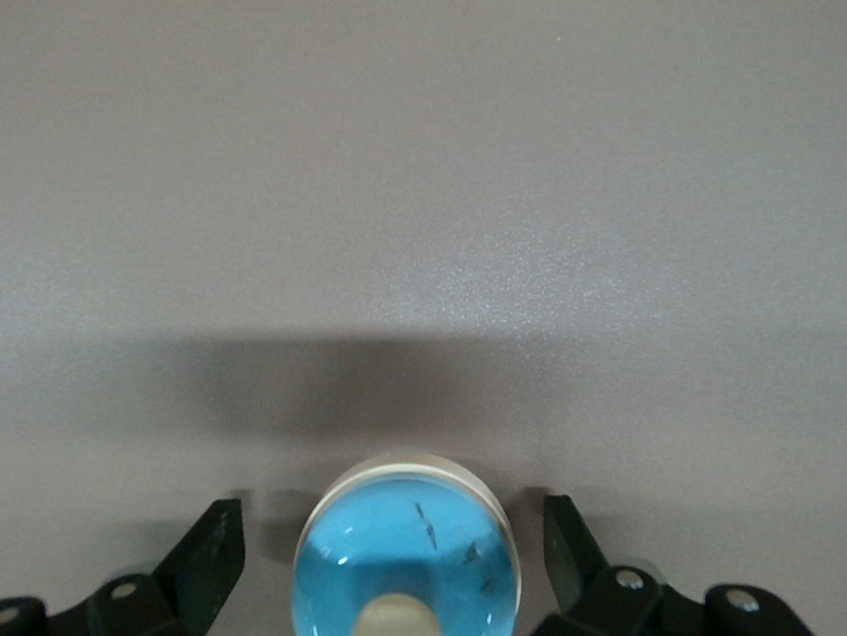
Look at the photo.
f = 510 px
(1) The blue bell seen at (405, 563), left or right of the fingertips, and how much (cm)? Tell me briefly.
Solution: Roughly 0.6 cm right for the blue bell seen at (405, 563).
